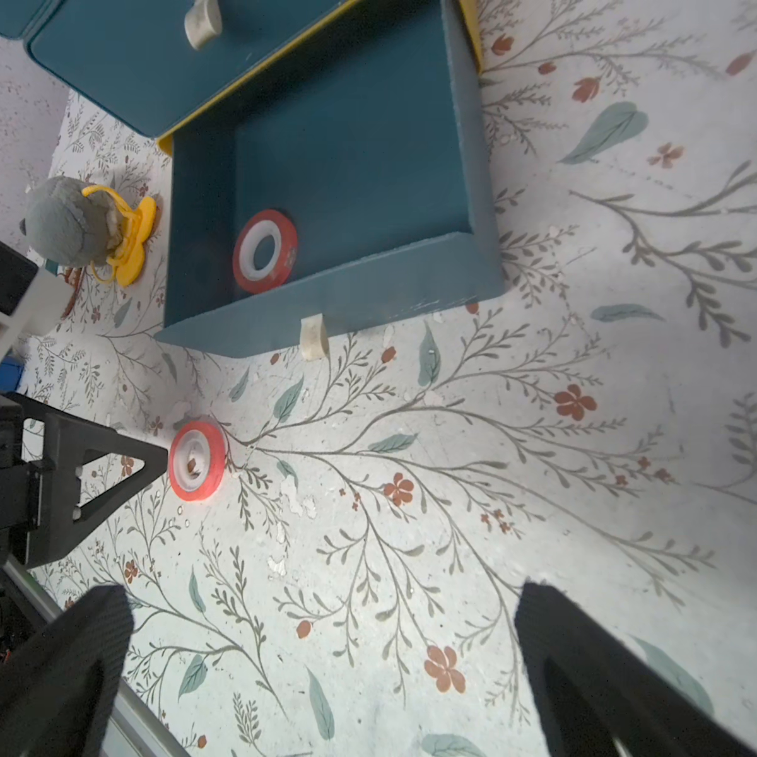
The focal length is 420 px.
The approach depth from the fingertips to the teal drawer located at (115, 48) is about 0.19 meters.
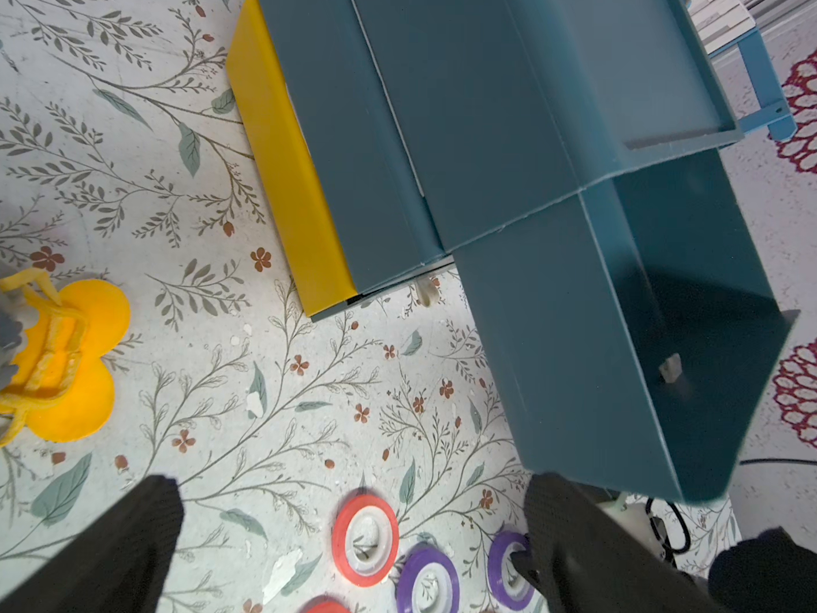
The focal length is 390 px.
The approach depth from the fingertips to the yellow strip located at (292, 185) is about 0.19 meters.
